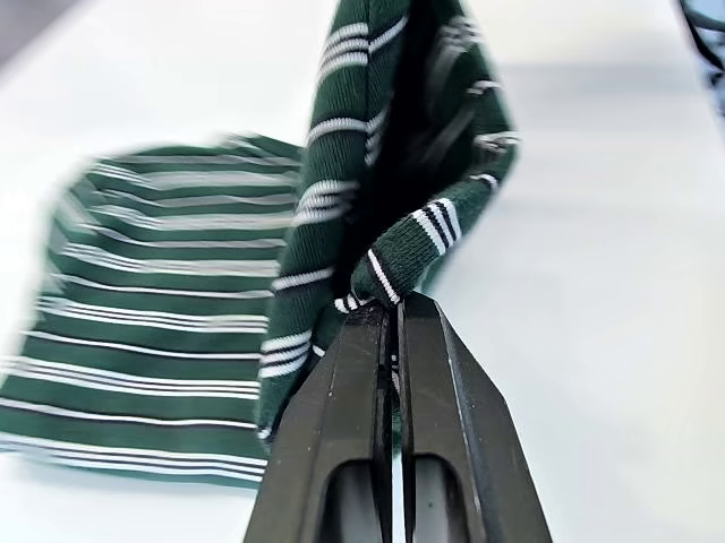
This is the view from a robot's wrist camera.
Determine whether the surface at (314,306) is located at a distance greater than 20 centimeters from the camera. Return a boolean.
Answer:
False
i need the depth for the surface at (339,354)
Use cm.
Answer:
6.9
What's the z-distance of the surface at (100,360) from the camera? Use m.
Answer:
0.196
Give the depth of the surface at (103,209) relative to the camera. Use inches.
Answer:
9.9
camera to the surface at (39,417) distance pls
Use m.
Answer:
0.181
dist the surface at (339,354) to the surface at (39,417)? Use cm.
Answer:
21.2
